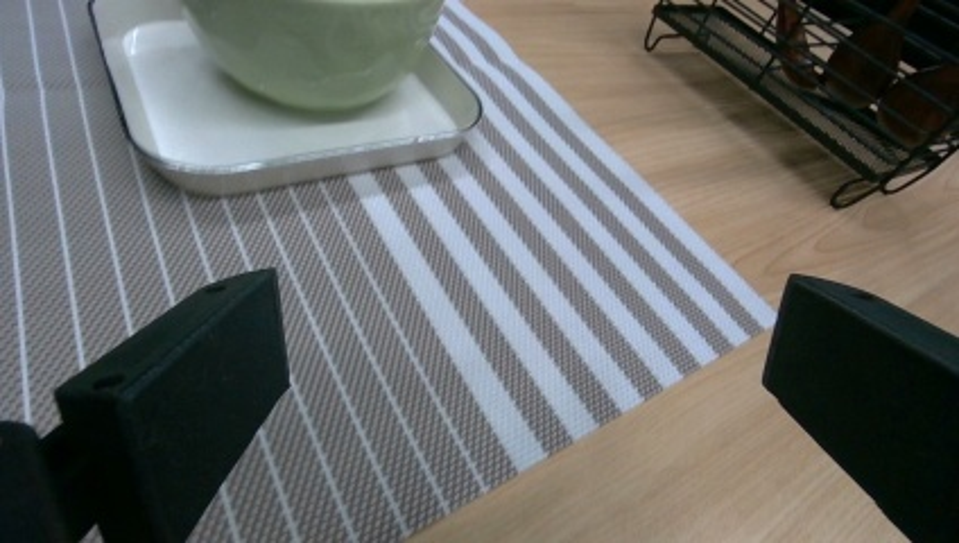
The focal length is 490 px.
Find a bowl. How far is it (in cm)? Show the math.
Position in the image: (310, 50)
Opposite edges: (211, 55), (419, 55)
Span in pixels = 419 − 211 = 208 px
Actual span ≈ 8.7 cm
Depth = focal length × actual span ÷ span in pixels = 490 × 8.7 ÷ 208 = 20.5 cm
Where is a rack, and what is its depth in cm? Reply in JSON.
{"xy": [860, 125], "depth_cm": 33.2}
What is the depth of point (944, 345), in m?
0.064
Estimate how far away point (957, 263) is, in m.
0.291
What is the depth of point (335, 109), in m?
0.227
